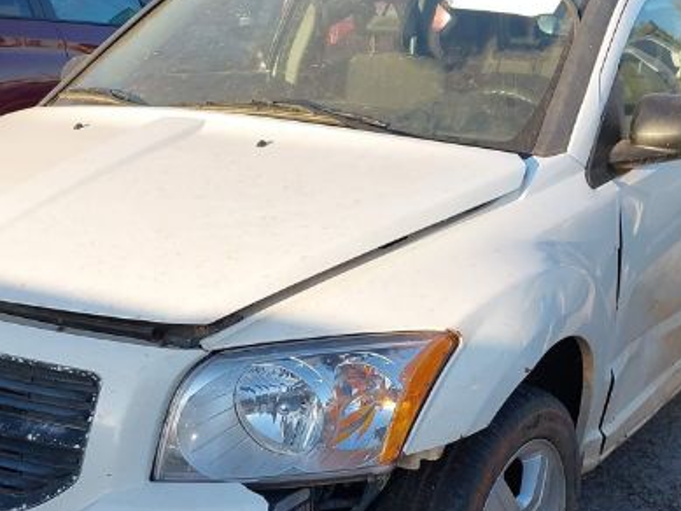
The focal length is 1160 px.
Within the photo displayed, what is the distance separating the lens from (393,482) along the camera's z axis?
2.42 meters

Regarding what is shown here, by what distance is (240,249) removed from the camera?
2.45 metres

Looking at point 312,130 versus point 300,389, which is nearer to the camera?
point 300,389

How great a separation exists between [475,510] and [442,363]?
0.35 m

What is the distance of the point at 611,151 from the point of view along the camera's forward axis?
314 cm

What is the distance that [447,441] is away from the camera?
2307 mm

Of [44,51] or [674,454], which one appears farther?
[44,51]

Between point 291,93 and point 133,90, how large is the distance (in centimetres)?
57

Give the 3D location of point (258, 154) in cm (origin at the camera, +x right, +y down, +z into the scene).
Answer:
(-21, -26, 303)

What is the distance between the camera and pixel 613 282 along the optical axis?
3.06m

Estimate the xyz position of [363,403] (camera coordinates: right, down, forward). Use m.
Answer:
(0.04, 0.29, 2.26)

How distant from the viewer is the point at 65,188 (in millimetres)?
2816

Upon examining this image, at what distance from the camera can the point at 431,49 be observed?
342 centimetres

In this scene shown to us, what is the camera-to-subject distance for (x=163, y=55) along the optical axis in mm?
3888

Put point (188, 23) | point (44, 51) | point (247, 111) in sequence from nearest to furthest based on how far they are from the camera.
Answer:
point (247, 111), point (188, 23), point (44, 51)

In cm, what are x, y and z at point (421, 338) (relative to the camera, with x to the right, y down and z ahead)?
(16, 17, 231)

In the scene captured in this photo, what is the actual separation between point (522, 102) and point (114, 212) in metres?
1.20

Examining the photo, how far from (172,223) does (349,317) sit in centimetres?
52

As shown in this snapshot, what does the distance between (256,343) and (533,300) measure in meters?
0.68

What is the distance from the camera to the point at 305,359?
88.9 inches

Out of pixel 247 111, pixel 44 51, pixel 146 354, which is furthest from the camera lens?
pixel 44 51

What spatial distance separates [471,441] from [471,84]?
121cm

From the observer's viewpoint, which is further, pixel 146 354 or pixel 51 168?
pixel 51 168
